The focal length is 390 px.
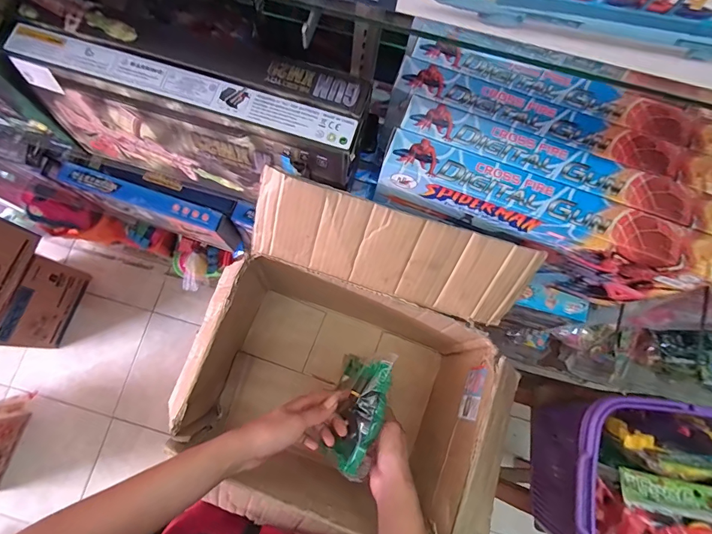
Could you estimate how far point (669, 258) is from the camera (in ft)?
1.536

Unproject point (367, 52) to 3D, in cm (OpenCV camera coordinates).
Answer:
(1.7, -35.8, 67.5)

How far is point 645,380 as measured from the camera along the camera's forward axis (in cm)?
137.9

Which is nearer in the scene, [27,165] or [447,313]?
[447,313]

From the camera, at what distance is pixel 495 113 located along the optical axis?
498 mm

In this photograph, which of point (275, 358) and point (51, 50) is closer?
point (51, 50)

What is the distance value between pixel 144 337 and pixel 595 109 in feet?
4.690

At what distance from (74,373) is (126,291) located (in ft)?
1.092

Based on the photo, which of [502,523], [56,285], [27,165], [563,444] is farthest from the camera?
[502,523]

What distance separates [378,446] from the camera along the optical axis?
1.774 feet

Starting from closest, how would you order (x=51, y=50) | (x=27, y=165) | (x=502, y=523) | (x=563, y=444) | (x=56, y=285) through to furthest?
(x=51, y=50)
(x=563, y=444)
(x=27, y=165)
(x=56, y=285)
(x=502, y=523)

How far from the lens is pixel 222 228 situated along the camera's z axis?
79.4 cm

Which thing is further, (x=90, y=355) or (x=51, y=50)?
(x=90, y=355)

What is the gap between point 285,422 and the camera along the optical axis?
0.477 m

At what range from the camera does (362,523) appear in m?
0.532

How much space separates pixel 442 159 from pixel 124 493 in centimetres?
50.1

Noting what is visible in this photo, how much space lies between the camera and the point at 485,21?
0.258 m

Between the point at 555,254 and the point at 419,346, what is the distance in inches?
14.24

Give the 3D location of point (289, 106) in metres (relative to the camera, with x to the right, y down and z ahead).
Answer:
(-0.080, -0.187, 0.465)

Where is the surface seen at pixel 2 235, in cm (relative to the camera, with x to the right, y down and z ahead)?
(-74.7, -6.5, 77.6)

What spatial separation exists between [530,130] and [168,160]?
1.652 ft

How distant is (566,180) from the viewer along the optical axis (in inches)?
19.09

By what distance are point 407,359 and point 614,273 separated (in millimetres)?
411
